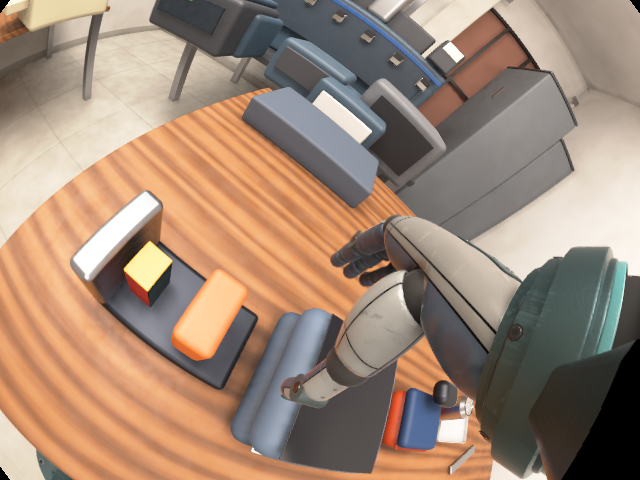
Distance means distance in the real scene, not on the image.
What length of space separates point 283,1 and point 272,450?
1939 millimetres

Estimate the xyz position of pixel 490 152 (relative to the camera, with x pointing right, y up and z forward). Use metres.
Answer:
(1.219, 0.625, 1.302)

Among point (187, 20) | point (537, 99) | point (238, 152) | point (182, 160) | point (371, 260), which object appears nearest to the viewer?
point (371, 260)

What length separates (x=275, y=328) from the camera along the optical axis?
364 mm

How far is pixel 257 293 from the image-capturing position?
1.331ft

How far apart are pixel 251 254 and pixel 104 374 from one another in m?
0.336

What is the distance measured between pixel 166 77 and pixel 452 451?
307.8 centimetres

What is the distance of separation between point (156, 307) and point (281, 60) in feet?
3.421

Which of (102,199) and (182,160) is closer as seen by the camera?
(102,199)

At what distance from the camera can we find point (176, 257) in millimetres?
316

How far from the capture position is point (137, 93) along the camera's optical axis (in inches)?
48.78

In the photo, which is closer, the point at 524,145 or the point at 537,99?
the point at 537,99

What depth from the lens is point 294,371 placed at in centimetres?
26.9

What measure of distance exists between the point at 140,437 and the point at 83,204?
14.90 inches

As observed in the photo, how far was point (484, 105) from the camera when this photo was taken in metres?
1.346

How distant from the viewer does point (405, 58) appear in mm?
1053

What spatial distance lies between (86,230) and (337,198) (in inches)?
25.12

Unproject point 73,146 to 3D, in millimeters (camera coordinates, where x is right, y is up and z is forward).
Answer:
(-1496, 567, 783)

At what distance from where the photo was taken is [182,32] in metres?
0.665

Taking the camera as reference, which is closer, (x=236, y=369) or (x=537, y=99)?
(x=236, y=369)

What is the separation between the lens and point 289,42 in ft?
2.508

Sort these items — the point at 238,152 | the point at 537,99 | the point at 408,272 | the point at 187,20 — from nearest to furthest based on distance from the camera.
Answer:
1. the point at 408,272
2. the point at 238,152
3. the point at 187,20
4. the point at 537,99

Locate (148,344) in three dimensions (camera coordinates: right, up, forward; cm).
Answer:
(-22.9, -13.9, 23.5)
